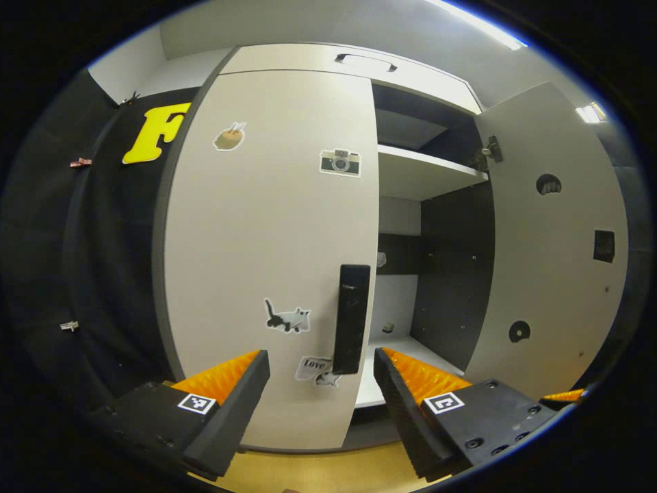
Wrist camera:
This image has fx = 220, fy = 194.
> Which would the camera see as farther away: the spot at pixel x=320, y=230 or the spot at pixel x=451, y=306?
the spot at pixel x=451, y=306
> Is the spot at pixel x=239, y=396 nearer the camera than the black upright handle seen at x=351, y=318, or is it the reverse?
the spot at pixel x=239, y=396
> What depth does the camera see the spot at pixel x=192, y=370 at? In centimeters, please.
roughly 20.4 cm
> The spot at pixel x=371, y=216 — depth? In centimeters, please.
roughly 23.9 cm
